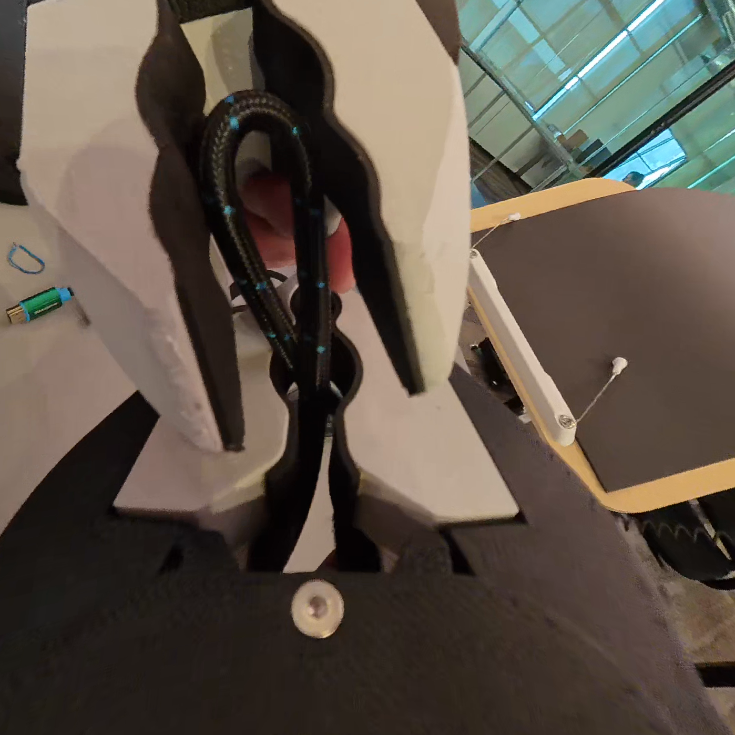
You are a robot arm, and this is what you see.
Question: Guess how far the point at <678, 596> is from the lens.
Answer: Around 274.2 cm

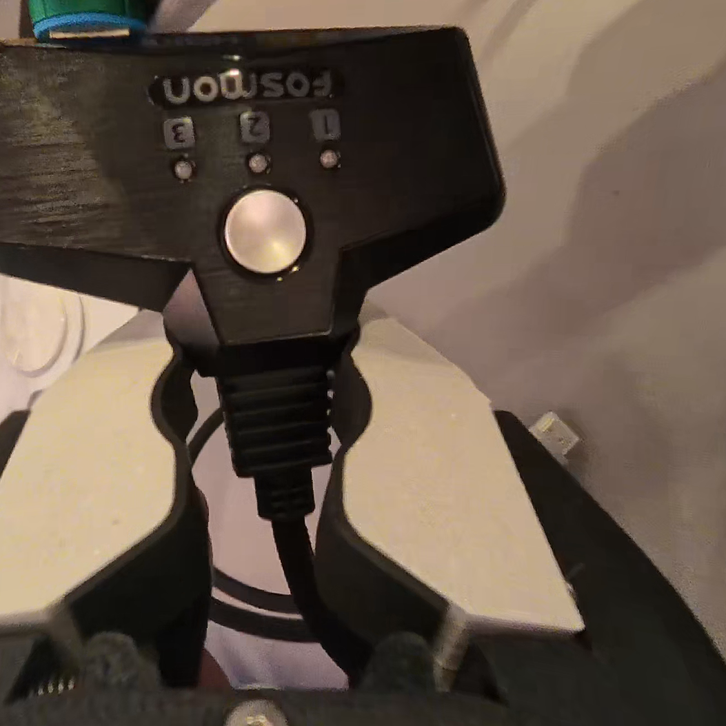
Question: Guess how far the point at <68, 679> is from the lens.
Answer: Around 6.1 cm

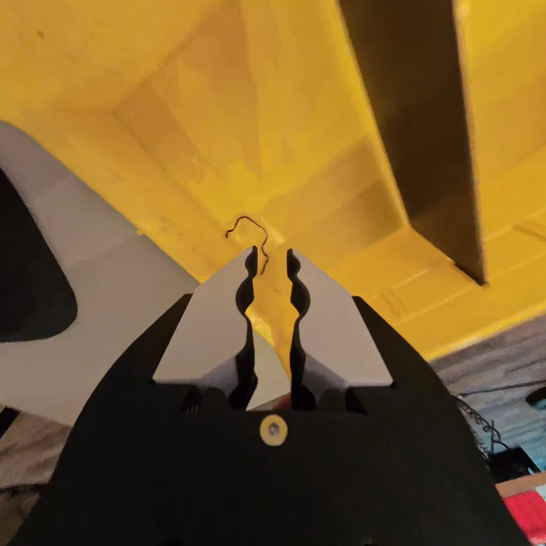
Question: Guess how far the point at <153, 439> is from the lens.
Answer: Around 4.8 cm

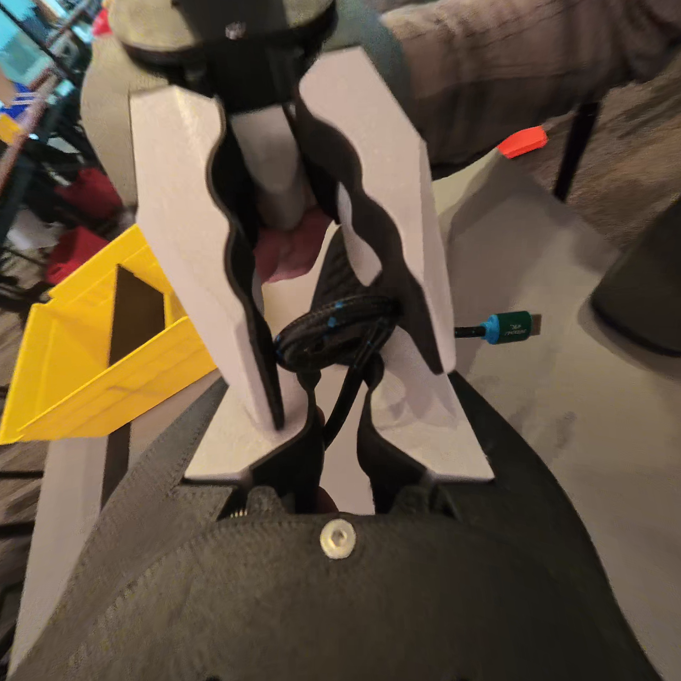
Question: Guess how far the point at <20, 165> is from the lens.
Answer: Around 192.0 cm

